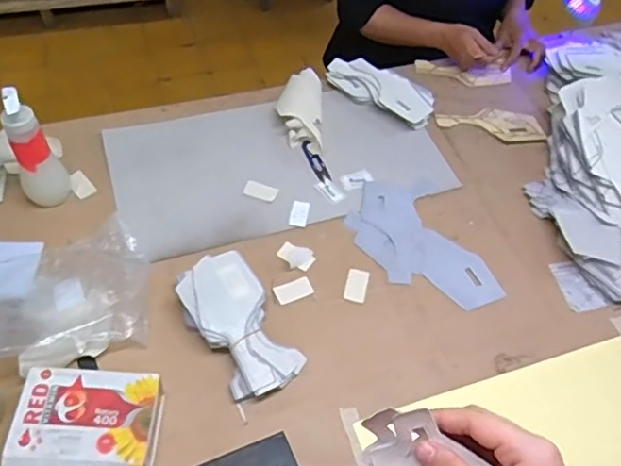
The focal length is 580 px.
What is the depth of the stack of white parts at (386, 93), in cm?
115.8
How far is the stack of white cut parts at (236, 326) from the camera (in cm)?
81.8
